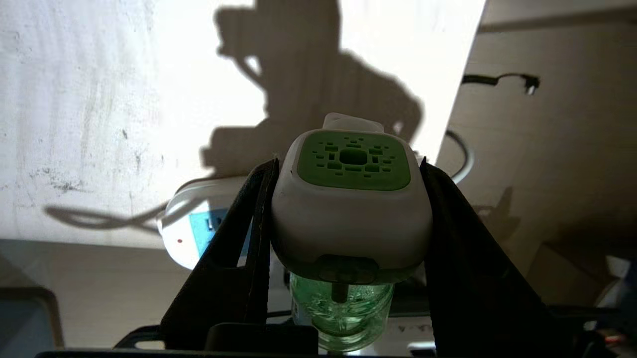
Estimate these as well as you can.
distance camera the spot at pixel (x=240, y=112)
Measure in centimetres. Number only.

20.4

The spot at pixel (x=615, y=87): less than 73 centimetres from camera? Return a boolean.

false

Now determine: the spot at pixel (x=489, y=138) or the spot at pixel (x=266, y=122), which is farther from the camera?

spot at pixel (x=489, y=138)

